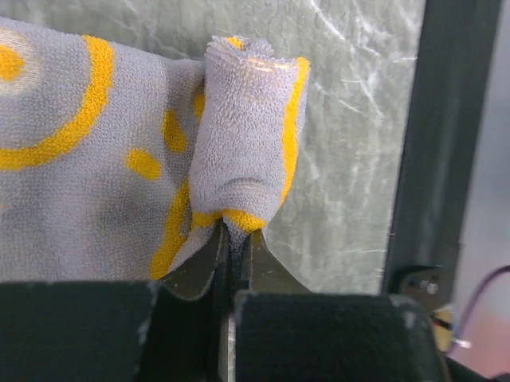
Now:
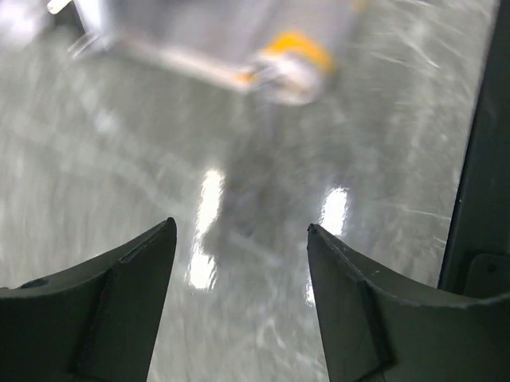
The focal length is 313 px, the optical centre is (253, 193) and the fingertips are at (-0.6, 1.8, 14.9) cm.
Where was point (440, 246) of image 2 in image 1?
[379, 274]
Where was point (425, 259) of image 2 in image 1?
[370, 289]
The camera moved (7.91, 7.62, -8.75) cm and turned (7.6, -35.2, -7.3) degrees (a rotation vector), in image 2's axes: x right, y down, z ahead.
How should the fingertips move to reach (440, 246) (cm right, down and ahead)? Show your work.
Same point in image 1: (379, 274)
Lens distortion: small
With the camera's turn undone = (379, 274) rotated by (-7.6, 35.2, 7.3) degrees = (734, 447)
Parallax in x = 734 − 440 = 294 px
Pixels from centre = 734 − 253 = 481 px
Depth = (focal length × move right − pixels from centre × move ahead) ÷ parallax = (313 × 7.91 − 481 × (-8.75)) ÷ 294 = (2475.83 − (-4208.75)) ÷ 294 = 6684.58 ÷ 294 = 22.7 cm
Right of the camera = (x − centre x) × depth ÷ focal length = (440 − 253) × 22.7 ÷ 313 = 13.6 cm
Down from the camera = (y − centre y) × depth ÷ focal length = (246 − 193) × 22.7 ÷ 313 = 3.8 cm
Offset = (right, down, depth) − fingertips = (13.6, 3.8, 22.7) − (-0.6, 1.8, 14.9) = (14.2, 2.0, 7.8) cm
Between the fingers? no
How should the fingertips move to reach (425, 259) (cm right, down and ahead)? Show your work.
Same point in image 1: (370, 289)
Lens distortion: small
With the camera's turn undone = (370, 289) rotated by (-7.6, 35.2, 7.3) degrees = (706, 466)
Parallax in x = 706 − 425 = 281 px
Pixels from centre = 706 − 253 = 453 px
Depth = (focal length × move right − pixels from centre × move ahead) ÷ parallax = (313 × 7.91 − 453 × (-8.75)) ÷ 281 = (2475.83 − (-3963.75)) ÷ 281 = 6439.58 ÷ 281 = 22.9 cm
Right of the camera = (x − centre x) × depth ÷ focal length = (425 − 253) × 22.9 ÷ 313 = 12.6 cm
Down from the camera = (y − centre y) × depth ÷ focal length = (259 − 193) × 22.9 ÷ 313 = 4.8 cm
Offset = (right, down, depth) − fingertips = (12.6, 4.8, 22.9) − (-0.6, 1.8, 14.9) = (13.2, 3.0, 8.0) cm
Between the fingers? no
